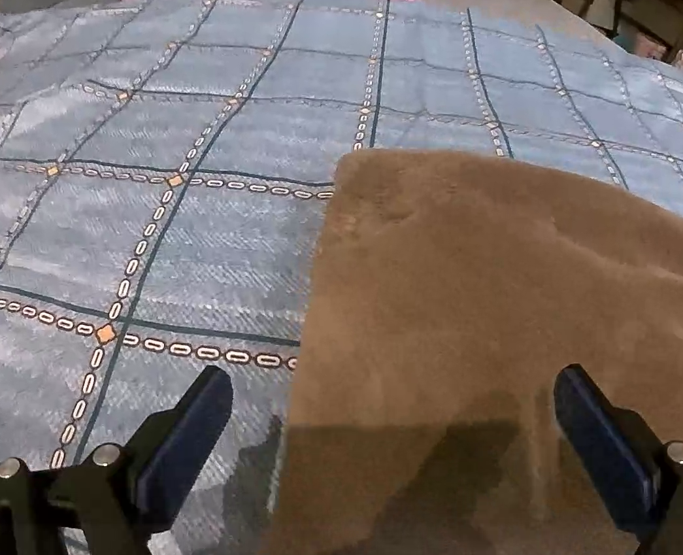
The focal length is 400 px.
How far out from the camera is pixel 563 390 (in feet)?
0.318

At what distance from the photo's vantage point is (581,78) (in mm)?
464

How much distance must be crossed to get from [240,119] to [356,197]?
0.597ft

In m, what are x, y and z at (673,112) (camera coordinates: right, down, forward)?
(0.538, -0.270, 0.450)

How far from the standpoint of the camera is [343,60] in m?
0.430

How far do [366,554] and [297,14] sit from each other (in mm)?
595

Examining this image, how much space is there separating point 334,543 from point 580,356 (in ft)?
0.366

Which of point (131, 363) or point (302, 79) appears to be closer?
point (131, 363)

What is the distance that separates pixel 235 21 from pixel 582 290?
0.543m

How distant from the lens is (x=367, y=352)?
0.150 meters

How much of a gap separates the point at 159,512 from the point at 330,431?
73 mm

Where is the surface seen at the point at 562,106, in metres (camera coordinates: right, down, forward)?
(0.270, -0.213, 0.413)

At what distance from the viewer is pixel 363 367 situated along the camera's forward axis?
0.478 feet

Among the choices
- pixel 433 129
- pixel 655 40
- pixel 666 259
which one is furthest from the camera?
pixel 655 40

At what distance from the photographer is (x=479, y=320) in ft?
0.488

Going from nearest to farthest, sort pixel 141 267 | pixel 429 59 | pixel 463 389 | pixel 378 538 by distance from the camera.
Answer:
pixel 378 538 < pixel 463 389 < pixel 141 267 < pixel 429 59

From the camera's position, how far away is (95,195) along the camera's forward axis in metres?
0.262

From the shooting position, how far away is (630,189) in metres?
0.321

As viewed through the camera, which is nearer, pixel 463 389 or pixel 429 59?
pixel 463 389

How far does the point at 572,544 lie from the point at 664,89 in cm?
75.2

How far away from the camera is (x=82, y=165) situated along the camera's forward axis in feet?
0.925

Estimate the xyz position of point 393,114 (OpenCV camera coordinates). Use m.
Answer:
(0.048, -0.155, 0.360)

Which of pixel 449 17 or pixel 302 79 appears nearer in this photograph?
pixel 302 79
